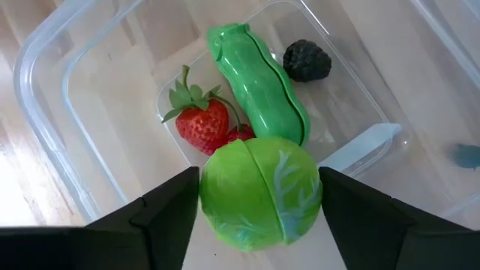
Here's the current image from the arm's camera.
In image coordinates where x increases rightward, what sign, positive or negative, does the horizontal displacement from the dark berry to the strawberry located at [200, 123] have? Negative
Looking from the camera, should the label 'the strawberry located at [200, 123] is on the left of the dark berry' be rejected? No
